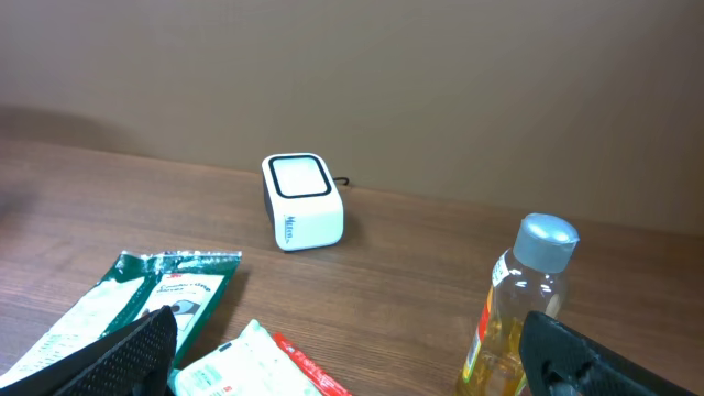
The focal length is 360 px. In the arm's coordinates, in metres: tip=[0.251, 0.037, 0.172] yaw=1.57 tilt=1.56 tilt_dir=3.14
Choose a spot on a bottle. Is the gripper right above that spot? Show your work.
Bottle: at (517, 308)
Going straight down, the gripper lands: below the picture
Gap right in the picture ≈ 0.112 m
Gap up in the picture ≈ 0.099 m
Picture right, in the arm's axes = (cos(yaw), sin(yaw)) = (cos(1.57), sin(1.57)) = (0.001, 1.000)
Picture up, in the arm's axes = (-sin(yaw), cos(yaw)) = (-1.000, 0.001)
Move = gap right × picture right + gap up × picture up = 0.112 × (0.001, 1.000) + 0.099 × (-1.000, 0.001) = (-0.099, 0.112) m
Goal = tip + move = (0.251, 0.037) + (-0.099, 0.112) = (0.152, 0.149) m
Distance to move = √((-0.099)² + 0.112²) = 0.149 m
Lined up (within 0.02 m)? 0.149 ≥ 0.02, so no
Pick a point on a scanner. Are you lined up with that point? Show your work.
Scanner: at (301, 200)
Going straight down, the gripper lands: below the picture
Gap right in the picture ≈ -0.048 m
Gap up in the picture ≈ 0.324 m
Picture right, in the arm's axes = (cos(yaw), sin(yaw)) = (cos(1.57), sin(1.57)) = (0.001, 1.000)
Picture up, in the arm's axes = (-sin(yaw), cos(yaw)) = (-1.000, 0.001)
Move = gap right × picture right + gap up × picture up = -0.048 × (0.001, 1.000) + 0.324 × (-1.000, 0.001) = (-0.324, -0.048) m
Goal = tip + move = (0.251, 0.037) + (-0.324, -0.048) = (-0.073, -0.011) m
Distance to move = √((-0.324)² + (-0.048)²) = 0.328 m
Lined up (within 0.02 m)? 0.328 ≥ 0.02, so no
